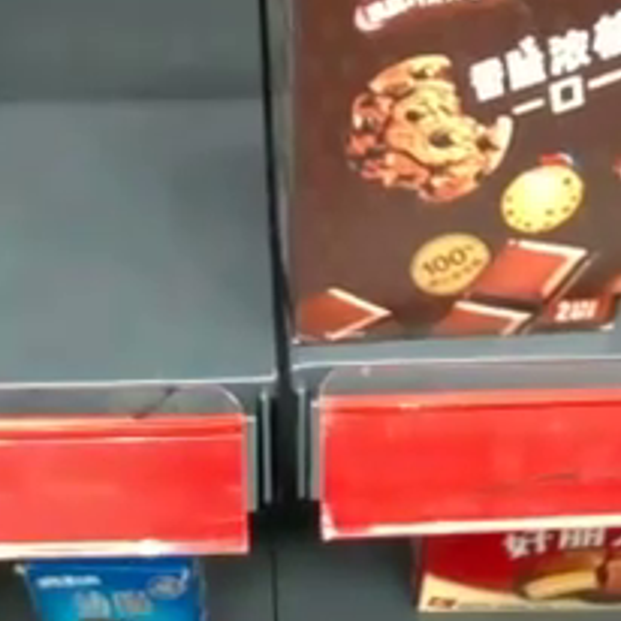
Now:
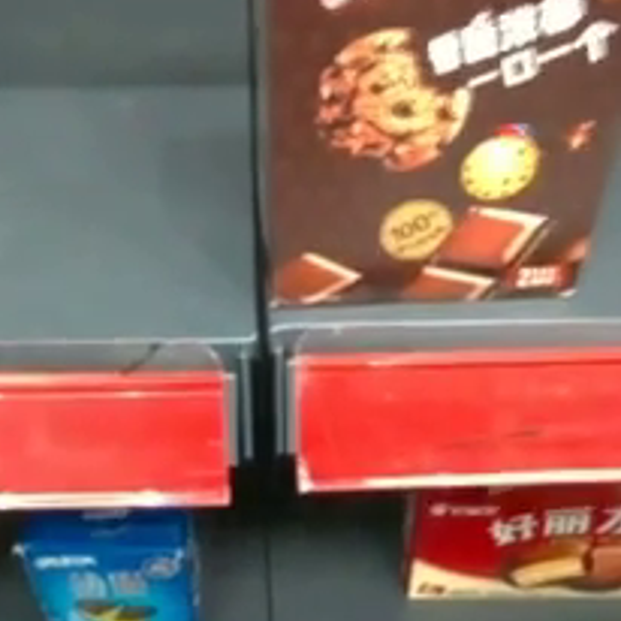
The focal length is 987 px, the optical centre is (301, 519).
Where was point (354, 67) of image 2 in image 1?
[389, 95]
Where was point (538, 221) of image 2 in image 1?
[579, 254]
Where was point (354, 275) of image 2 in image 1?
[382, 311]
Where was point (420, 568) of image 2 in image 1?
[430, 581]
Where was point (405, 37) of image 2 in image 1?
[445, 63]
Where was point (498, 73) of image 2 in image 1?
[545, 100]
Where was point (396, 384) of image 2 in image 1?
[427, 426]
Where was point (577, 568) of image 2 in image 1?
[591, 581]
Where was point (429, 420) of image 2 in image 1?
[461, 463]
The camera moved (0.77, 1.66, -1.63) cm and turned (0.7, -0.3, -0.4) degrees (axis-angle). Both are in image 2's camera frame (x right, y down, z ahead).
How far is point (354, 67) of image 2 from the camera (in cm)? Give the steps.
Same point in image 1: (389, 95)
Lens distortion: small
Corrected for the turn = (389, 95) rotated by (-0.7, 0.3, 0.4) degrees = (397, 110)
Parallax in x = 397 - 354 = 43 px
Pixels from centre = 397 - 301 = 96 px
Depth = (focal length × move right - pixels from centre × move ahead) / parallax = (987 × 0.77 - 96 × (-1.63)) / 43 = (759.99 - (-156.48)) / 43 = 916.47 / 43 = 21.3 cm
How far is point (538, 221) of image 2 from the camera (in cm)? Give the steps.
Same point in image 1: (579, 254)
Lens distortion: small
Corrected for the turn = (579, 254) rotated by (-0.7, 0.3, 0.4) degrees = (585, 268)
Parallax in x = 585 - 538 = 47 px
Pixels from centre = 585 - 301 = 284 px
Depth = (focal length × move right - pixels from centre × move ahead) / parallax = (987 × 0.77 - 284 × (-1.63)) / 47 = (759.99 - (-462.92)) / 47 = 1222.91 / 47 = 26.0 cm
